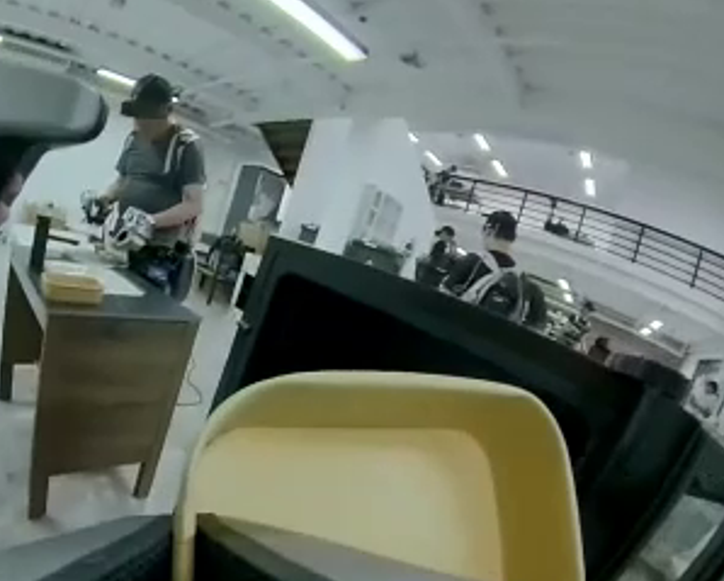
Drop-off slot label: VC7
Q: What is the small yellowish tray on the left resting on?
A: The small yellowish tray is on top of the desk.
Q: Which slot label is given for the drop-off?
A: The drop-off slot label is VC7.
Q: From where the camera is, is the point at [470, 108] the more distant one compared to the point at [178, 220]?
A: yes
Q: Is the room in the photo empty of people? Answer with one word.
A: No
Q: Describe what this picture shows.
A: A tilted view of a large white indoor workspace shows a yellow tray up close, a wooden desk, and several people in dark caps working in the background.
